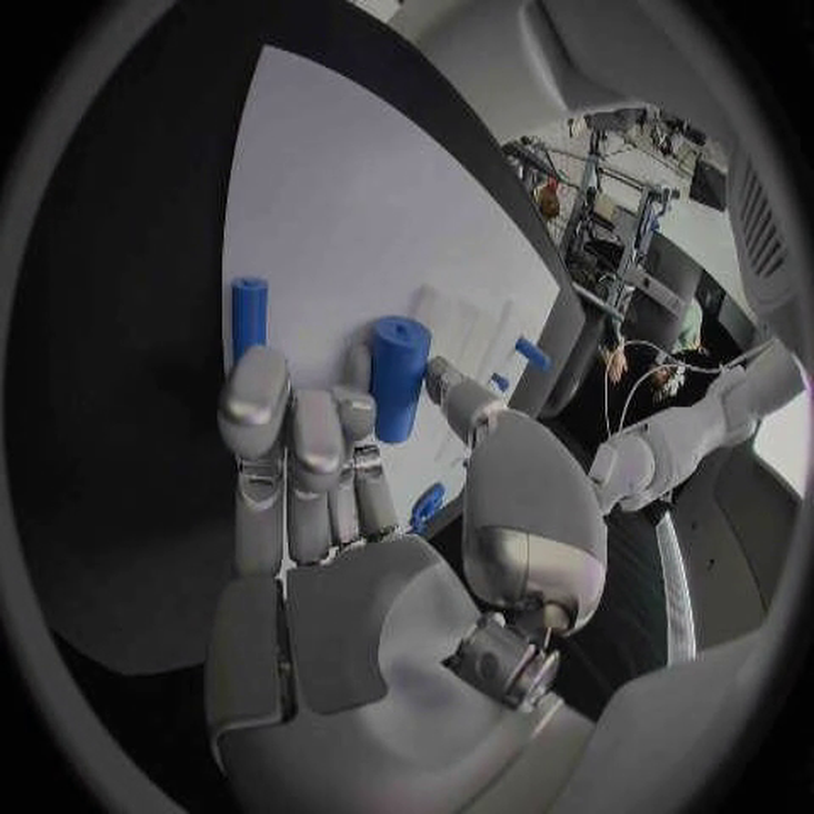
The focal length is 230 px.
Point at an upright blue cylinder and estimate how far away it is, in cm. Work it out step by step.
Position in the image: (399, 375)
Edges: (372, 377), (423, 383)
Apparent size = √((423 − 372)² + (383 − 377)²) = 51 px
True size ≈ 3.0 cm
Depth = focal length × true size / apparent size = 230 × 3.0 / 51 = 13.5 cm
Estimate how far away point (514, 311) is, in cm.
21.9
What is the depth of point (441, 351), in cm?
17.5
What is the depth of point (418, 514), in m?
0.324
